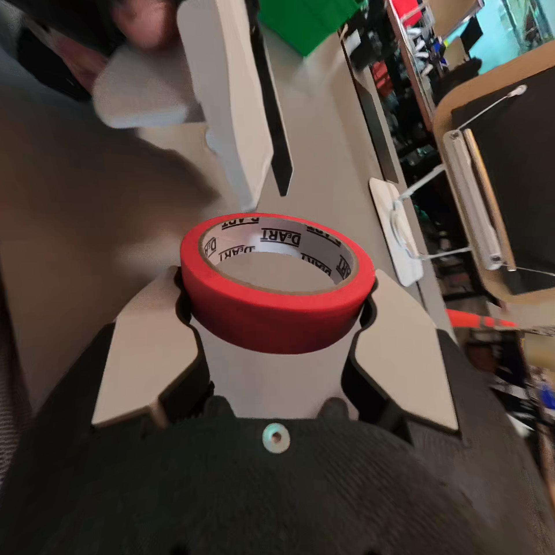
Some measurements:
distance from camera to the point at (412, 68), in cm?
Roughly 142.3cm.
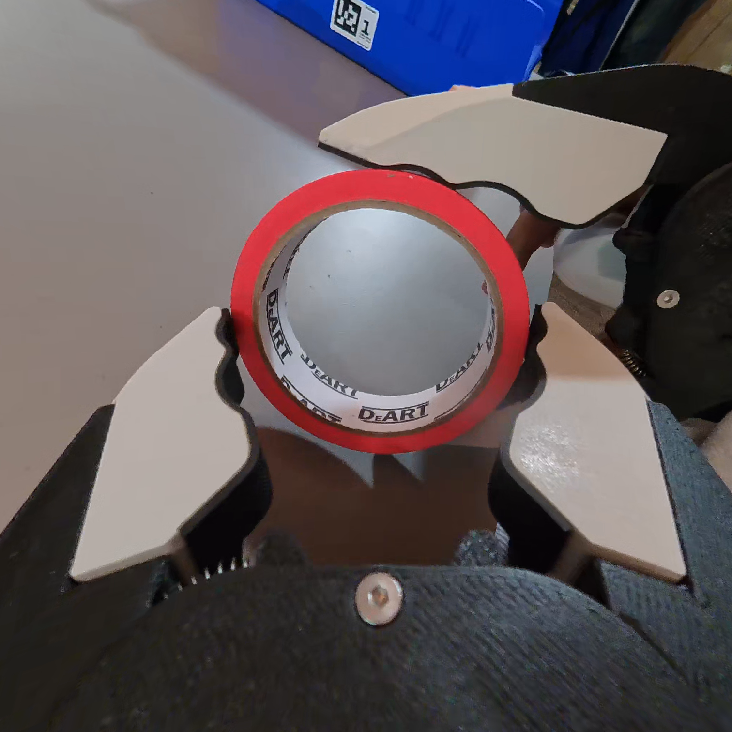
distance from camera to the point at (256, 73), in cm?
Roughly 27.8cm.
